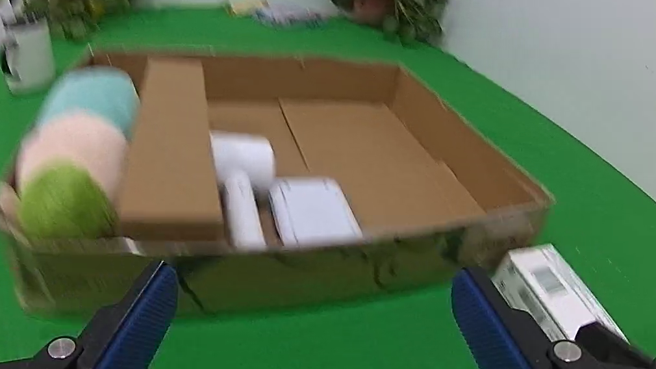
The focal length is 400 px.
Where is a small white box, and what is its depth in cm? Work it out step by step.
Location: (314, 210)
Endpoints: (273, 214), (351, 209)
Size in pixels = √((351 - 273)² + (214 - 209)²) = 78 px
Actual size ≈ 6.8 cm
Distance = focal length × actual size / size in pixels = 400 × 6.8 / 78 = 34.9 cm
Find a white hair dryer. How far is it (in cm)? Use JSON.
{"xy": [243, 180], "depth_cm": 32.5}
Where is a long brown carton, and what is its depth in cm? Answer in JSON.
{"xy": [171, 147], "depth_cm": 26.8}
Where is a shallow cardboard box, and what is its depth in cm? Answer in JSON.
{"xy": [480, 147], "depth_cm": 43.5}
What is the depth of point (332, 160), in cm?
46.4
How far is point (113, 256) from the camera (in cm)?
19.8
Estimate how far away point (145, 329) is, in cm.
8.5
